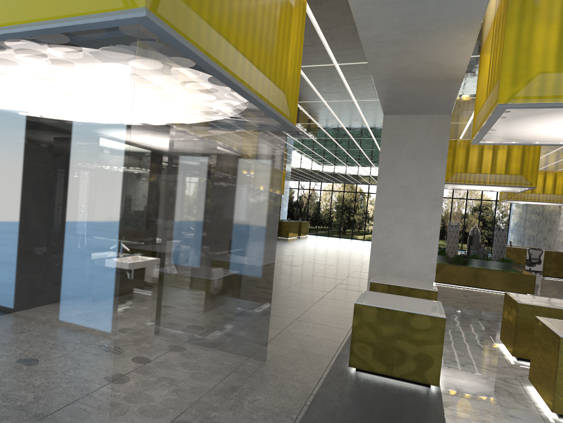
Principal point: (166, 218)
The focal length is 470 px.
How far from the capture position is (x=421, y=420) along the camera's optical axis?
6033 mm

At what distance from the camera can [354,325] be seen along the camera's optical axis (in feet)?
24.9

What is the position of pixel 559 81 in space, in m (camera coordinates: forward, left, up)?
(5.90, -4.94, 1.73)

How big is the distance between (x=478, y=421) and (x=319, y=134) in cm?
1550

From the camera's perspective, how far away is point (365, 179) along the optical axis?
42439 mm

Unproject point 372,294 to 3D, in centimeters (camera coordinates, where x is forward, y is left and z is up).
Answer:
(852, -372, -137)

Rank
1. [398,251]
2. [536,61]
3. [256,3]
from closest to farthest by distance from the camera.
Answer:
[256,3] → [536,61] → [398,251]

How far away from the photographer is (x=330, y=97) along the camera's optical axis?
1363 centimetres

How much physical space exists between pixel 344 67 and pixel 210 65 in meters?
7.53

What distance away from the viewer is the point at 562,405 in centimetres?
635

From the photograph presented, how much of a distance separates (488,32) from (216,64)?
6.35 m

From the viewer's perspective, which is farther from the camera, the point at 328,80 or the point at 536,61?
the point at 328,80

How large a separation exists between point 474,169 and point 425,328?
14542mm

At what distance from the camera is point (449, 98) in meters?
10.7

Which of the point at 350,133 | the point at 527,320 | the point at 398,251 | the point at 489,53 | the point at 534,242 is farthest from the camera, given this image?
the point at 534,242

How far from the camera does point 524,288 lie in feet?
59.3

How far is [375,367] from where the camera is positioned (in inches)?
293

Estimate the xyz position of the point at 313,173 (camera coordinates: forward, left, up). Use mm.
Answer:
(40563, -12603, 3921)

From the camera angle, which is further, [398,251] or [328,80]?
[398,251]

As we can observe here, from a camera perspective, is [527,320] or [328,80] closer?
[527,320]

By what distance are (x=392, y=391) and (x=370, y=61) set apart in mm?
5654

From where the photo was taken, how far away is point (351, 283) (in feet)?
57.9

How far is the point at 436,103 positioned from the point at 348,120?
18.2 ft
